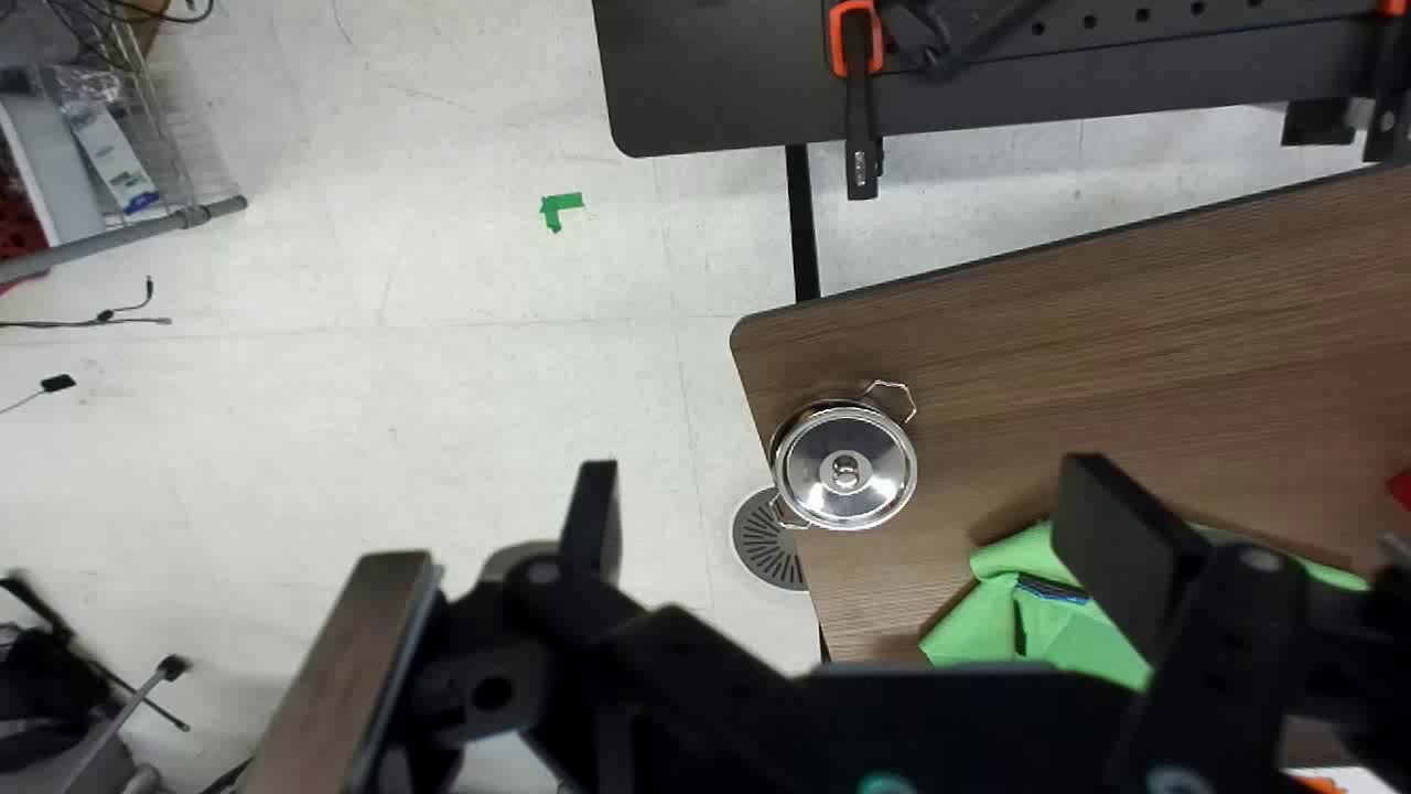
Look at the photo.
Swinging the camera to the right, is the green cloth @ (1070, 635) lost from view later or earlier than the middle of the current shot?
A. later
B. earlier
A
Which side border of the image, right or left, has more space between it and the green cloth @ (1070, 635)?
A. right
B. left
B
